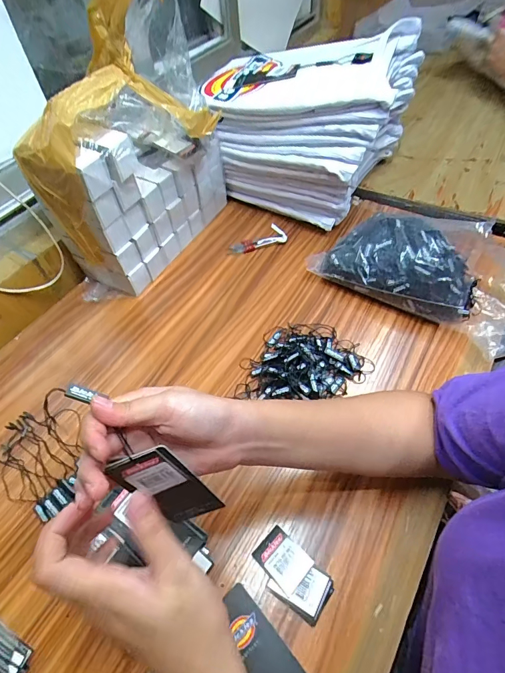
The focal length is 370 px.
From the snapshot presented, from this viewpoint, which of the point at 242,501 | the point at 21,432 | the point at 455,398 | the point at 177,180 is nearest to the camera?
the point at 455,398

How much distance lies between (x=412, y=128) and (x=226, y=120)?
46.8 centimetres

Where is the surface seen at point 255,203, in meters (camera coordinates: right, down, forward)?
(0.006, -0.249, 0.695)

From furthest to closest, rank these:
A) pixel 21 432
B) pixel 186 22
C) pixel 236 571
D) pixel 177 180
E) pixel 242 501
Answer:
pixel 186 22
pixel 177 180
pixel 21 432
pixel 242 501
pixel 236 571

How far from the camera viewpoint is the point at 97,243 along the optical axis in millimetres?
532

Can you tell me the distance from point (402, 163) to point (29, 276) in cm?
72.2

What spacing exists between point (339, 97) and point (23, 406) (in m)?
0.781

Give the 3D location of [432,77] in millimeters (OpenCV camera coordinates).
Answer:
(458, -659, 947)

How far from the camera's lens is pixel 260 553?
0.368 meters

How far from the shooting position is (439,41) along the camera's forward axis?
3.439 feet

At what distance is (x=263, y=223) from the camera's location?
683mm

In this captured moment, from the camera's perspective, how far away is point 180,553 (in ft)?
0.728

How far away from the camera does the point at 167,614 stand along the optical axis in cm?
20.4

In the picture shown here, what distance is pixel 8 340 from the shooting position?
1.893ft

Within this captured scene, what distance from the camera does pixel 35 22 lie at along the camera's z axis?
63.2 centimetres

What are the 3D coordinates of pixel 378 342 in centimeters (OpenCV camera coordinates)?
(17.4, 0.9, 51.4)

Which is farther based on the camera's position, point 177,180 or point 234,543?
point 177,180

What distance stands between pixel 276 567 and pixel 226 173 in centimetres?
61.6

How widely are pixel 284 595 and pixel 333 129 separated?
22.88 inches

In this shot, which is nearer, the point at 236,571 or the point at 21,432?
the point at 236,571

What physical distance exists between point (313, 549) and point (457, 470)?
0.159 m

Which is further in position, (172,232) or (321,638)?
(172,232)

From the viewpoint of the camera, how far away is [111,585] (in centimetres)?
20.4
